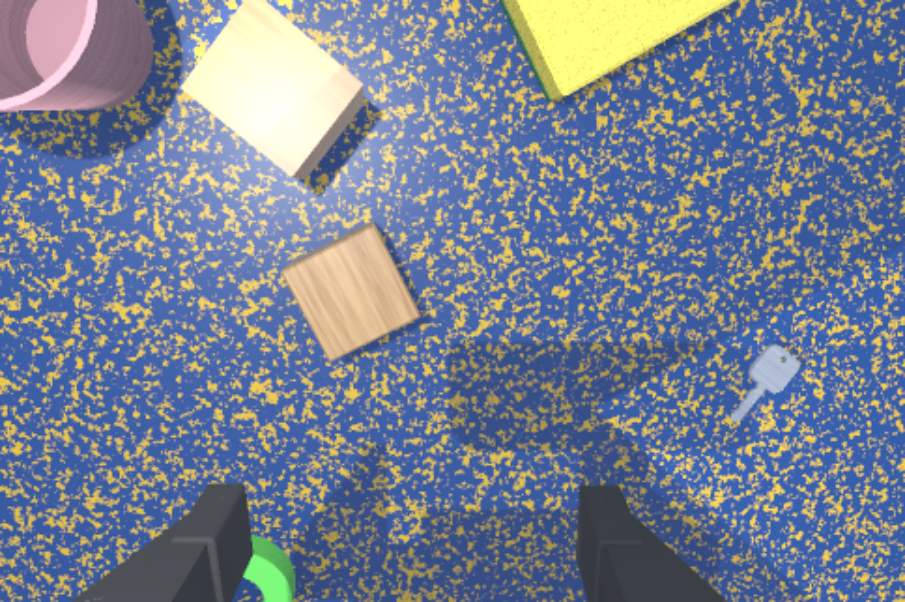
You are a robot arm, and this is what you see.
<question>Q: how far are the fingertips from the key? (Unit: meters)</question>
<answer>0.311 meters.</answer>
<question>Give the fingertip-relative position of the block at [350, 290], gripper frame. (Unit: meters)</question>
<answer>0.039 meters to the left, then 0.004 meters up, then 0.172 meters forward.</answer>
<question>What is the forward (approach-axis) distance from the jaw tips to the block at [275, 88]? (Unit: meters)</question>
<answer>0.162 meters.</answer>
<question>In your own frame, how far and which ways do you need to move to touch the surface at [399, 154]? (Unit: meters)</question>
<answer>0.020 meters to the left, then 0.061 meters up, then 0.229 meters forward.</answer>
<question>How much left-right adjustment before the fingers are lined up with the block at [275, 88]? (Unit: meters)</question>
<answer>0.065 meters to the left.</answer>
